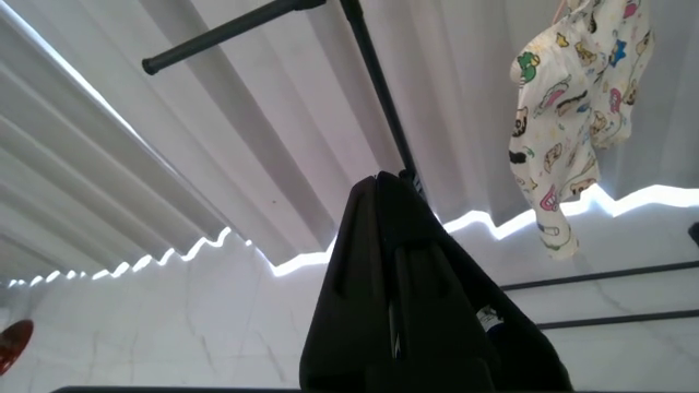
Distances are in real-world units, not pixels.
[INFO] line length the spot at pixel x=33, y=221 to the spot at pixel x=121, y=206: 2.0 feet
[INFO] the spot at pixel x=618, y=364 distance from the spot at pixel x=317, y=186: 3.6 feet
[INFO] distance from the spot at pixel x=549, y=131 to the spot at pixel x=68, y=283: 9.0 feet
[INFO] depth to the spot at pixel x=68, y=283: 7.3 feet
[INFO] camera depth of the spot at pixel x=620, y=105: 2.2 feet
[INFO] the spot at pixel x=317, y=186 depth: 4.7 feet
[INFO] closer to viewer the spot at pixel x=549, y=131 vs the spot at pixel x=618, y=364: the spot at pixel x=549, y=131
